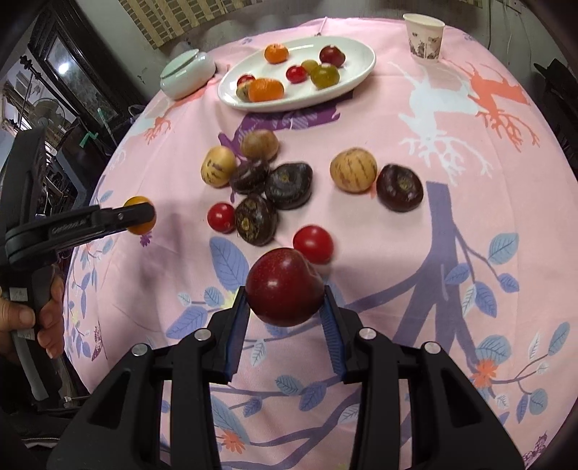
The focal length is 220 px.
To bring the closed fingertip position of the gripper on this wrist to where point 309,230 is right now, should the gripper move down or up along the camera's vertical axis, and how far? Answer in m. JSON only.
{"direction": "up", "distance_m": 0.041}

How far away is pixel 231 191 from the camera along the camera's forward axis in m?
0.241

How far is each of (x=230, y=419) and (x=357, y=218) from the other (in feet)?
0.694

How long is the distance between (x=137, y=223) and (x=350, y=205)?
0.192 metres

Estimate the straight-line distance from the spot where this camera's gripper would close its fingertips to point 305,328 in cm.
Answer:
5.3

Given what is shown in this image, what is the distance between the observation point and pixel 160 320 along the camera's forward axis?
0.206 metres

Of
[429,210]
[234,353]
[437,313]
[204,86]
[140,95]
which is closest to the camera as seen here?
[234,353]

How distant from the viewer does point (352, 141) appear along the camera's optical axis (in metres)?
0.216

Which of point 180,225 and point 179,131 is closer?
point 180,225

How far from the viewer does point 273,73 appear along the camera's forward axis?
31.6 centimetres

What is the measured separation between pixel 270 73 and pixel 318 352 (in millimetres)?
416

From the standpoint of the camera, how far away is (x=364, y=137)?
0.213 m

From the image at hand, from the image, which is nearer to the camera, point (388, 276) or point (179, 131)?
point (388, 276)

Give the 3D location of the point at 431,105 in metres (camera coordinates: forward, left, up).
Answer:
(0.199, -0.183, 0.165)

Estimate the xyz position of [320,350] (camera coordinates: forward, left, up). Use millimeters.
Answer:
(155, -27, -88)

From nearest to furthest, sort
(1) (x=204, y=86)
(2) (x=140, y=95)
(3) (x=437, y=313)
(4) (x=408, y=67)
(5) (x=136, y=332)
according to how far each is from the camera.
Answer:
(3) (x=437, y=313) → (5) (x=136, y=332) → (4) (x=408, y=67) → (1) (x=204, y=86) → (2) (x=140, y=95)

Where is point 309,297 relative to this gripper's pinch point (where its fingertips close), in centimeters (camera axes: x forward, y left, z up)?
(-2.7, -1.0, 0.8)

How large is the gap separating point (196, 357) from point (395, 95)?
327mm

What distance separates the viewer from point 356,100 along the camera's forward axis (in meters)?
0.239

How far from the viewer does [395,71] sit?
24.0 cm

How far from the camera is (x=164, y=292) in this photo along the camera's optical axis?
21.8 centimetres

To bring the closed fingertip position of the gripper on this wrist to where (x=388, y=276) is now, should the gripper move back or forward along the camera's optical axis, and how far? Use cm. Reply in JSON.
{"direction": "forward", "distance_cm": 3.1}

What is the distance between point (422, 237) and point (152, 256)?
0.975 feet

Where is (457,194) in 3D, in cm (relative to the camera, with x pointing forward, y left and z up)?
(16.0, -16.0, 3.9)

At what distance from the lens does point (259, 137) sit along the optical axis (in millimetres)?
210

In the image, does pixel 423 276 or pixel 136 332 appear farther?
pixel 136 332

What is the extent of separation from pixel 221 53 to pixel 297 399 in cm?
73.1
